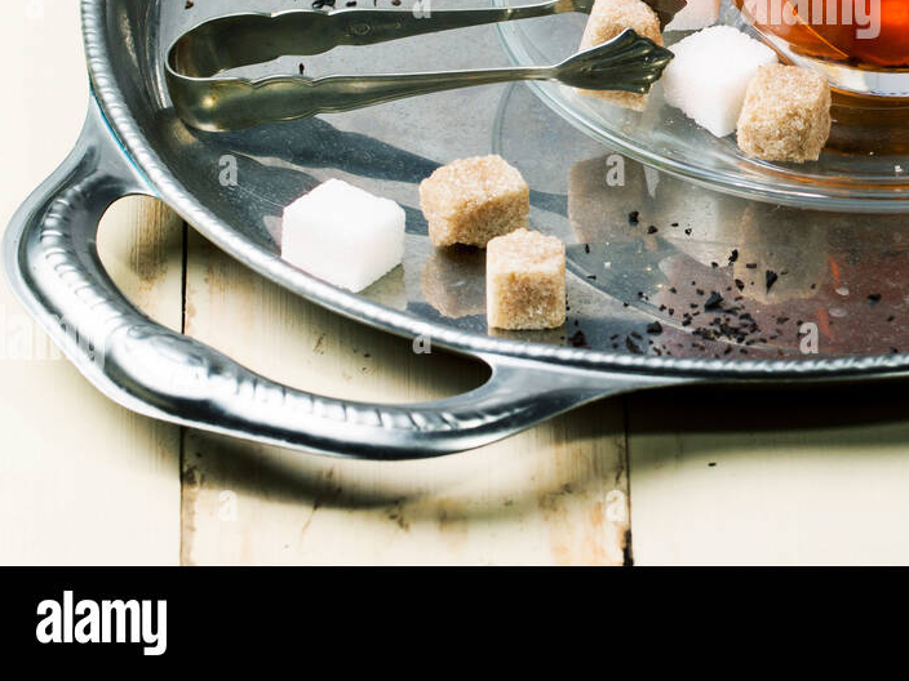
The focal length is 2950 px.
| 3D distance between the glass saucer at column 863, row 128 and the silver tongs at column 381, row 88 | 0.090 meters. |
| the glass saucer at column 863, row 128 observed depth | 0.548 meters. |
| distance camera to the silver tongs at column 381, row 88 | 0.545 meters. |
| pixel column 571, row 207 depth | 0.532 meters. |
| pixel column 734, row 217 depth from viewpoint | 0.528 meters. |
